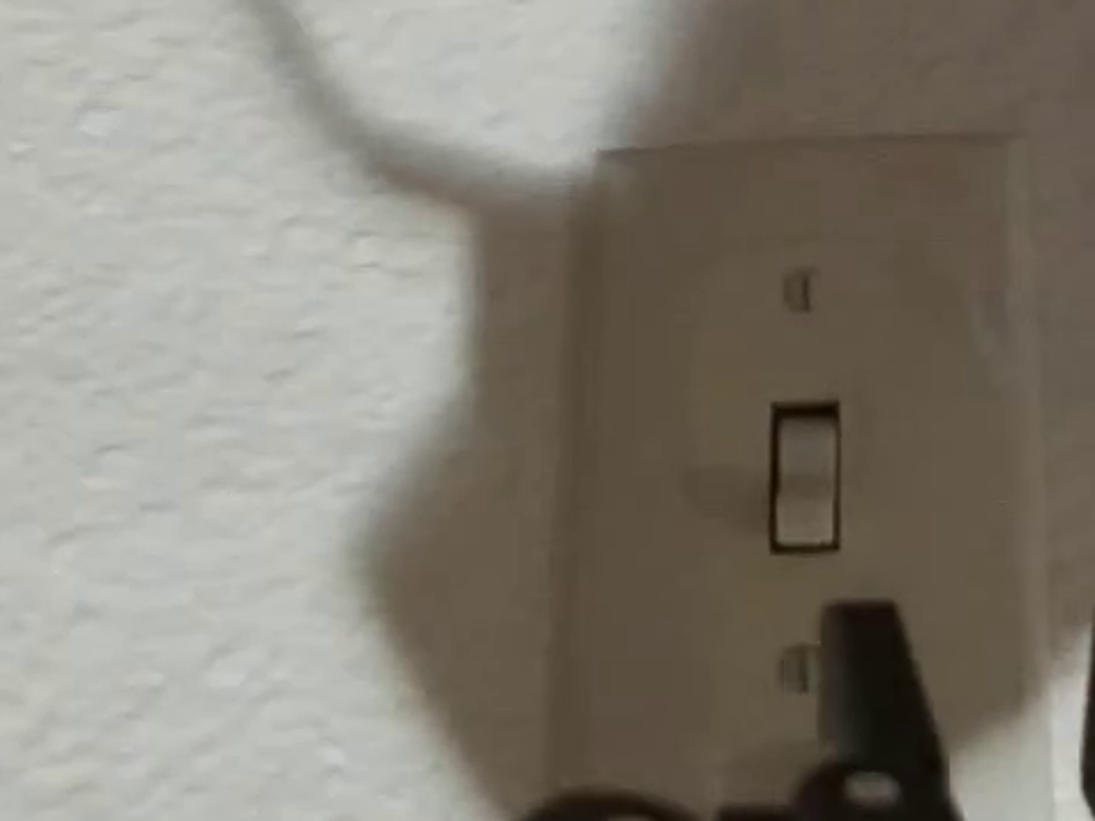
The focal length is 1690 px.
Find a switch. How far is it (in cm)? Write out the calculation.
Position in the image: (807, 476)
Edges: (805, 402), (805, 554)
Apparent size = 554 - 402 = 152 px
Real size: about 2.4 cm
Depth = focal length * real size / apparent size = 1690 * 2.4 / 152 = 26.7 cm
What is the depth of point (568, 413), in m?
0.26
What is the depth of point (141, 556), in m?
0.27
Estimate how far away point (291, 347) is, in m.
0.27
